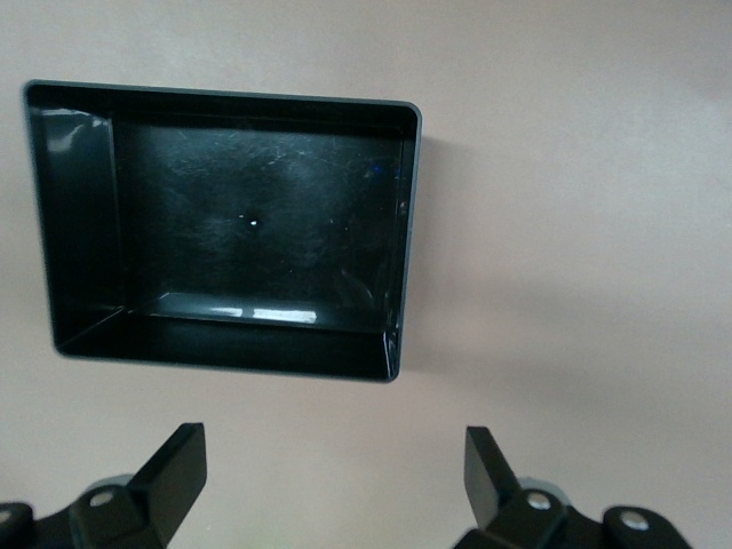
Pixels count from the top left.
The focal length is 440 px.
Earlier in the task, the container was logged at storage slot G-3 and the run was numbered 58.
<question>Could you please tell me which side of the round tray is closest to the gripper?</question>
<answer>The tray is rectangular, not round.</answer>
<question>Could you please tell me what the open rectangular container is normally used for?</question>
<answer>It is normally used for holding or storing items.</answer>
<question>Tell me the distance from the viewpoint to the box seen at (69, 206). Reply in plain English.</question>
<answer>16.2 in from the camera.</answer>
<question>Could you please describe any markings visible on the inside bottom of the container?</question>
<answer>The inside bottom has faint, light scratches and scuffs.</answer>
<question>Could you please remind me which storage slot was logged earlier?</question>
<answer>Slot G-3.</answer>
